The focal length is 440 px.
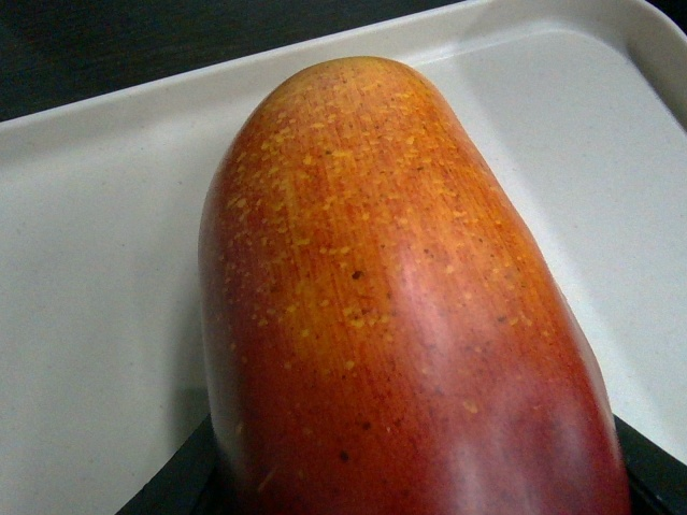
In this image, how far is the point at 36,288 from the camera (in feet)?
0.39

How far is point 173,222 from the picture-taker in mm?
125

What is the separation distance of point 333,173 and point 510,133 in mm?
92

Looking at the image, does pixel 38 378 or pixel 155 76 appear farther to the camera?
pixel 155 76

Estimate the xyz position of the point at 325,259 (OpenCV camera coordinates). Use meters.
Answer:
(-0.002, 0.000, 0.057)

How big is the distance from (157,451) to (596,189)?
0.14 metres

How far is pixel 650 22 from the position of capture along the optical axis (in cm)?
13.4

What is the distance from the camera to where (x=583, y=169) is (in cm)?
12.8

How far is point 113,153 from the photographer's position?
0.13 m

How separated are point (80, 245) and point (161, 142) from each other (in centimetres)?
3.9

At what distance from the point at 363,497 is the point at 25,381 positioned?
0.10 metres

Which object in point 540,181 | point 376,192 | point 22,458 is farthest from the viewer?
point 540,181

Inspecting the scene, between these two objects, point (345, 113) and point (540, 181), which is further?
point (540, 181)

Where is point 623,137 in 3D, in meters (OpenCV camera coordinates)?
(0.086, -0.037, 0.131)

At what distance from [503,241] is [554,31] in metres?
0.12

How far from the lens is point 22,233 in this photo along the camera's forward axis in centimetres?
12.5

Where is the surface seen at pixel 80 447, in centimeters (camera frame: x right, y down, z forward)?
(-6.3, 4.6, 10.4)

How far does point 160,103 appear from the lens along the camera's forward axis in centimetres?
13.3

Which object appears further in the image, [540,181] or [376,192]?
[540,181]

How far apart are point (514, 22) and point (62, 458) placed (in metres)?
0.18

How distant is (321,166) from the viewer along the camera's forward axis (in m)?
0.06

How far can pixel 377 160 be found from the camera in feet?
0.21

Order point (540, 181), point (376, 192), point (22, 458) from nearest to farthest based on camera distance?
point (376, 192), point (22, 458), point (540, 181)
